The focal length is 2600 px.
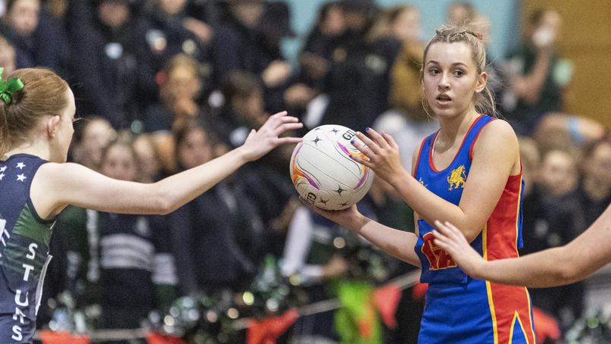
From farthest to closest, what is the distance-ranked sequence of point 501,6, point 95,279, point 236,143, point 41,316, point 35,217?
point 501,6
point 236,143
point 95,279
point 41,316
point 35,217

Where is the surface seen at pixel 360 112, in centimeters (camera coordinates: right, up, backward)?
(44, 48, -2085)

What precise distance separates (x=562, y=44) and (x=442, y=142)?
17.8 meters

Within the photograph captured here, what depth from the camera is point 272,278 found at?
677 inches

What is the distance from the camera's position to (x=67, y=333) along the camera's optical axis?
15210 millimetres

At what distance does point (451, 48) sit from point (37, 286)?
1905mm

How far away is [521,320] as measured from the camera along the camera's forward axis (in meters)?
9.72

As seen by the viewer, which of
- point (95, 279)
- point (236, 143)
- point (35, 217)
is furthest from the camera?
point (236, 143)

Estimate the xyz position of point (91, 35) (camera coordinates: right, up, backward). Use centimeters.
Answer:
(-157, 100, -1904)

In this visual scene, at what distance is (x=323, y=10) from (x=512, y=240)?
13.5 meters

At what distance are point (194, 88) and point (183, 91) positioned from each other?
148mm

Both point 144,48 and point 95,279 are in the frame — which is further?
point 144,48

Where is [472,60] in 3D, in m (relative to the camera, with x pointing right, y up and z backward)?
(0.64, 0.43, -9.94)

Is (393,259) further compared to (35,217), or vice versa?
(393,259)

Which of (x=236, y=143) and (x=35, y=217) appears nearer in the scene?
(x=35, y=217)

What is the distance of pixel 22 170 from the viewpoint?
9.05 metres

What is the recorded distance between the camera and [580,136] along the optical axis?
23.5 metres

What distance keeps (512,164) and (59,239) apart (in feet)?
20.4

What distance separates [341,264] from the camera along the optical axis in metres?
17.7

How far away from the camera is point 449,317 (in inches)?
383

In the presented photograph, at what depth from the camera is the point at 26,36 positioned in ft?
58.1

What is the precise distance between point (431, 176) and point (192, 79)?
9.13 metres

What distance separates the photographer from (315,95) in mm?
21531
